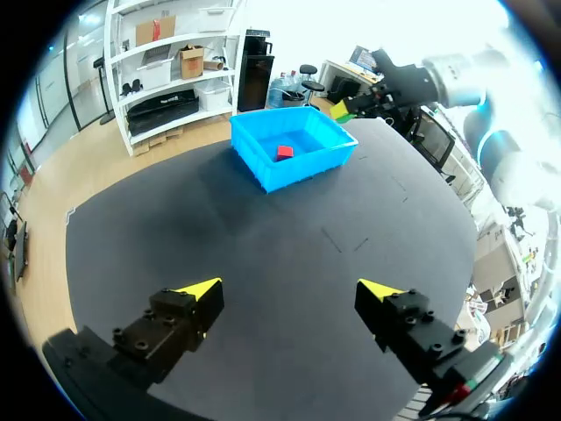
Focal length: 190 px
what's the gap in depth from the box at <267, 166> to pixel <341, 142>
Answer in meters. Reply in plain English.
The range offset of pixel <341, 142> beyond the box at <267, 166> is 0.122m.
Report the depth value at pixel <217, 65>. Answer in meters. Reply in plain English.
Pixel <217, 65> lies at roughly 1.115m from the camera.
Please report the distance between the lens and pixel <394, 84>. Answer in meters. Reply in plain English.
Along the camera's viewing axis, pixel <394, 84> is 0.181m out.
Is the camera more than 1m away from pixel <301, 136>? True or false?
False
Any idea how far pixel <395, 190> is from the box at <267, 166>? Answer in meters. Reply in plain English.
The straight-line distance between pixel <395, 190> and the box at <267, 166> is 0.342m.
the depth at pixel <395, 190>? Answer in meters. Reply in plain English.
From the viewpoint of this photo, pixel <395, 190> is 0.418m away.
Camera distance of pixel <177, 317>? Answer in meters. Reply in plain English.
Along the camera's viewing axis, pixel <177, 317> is 0.061m out.
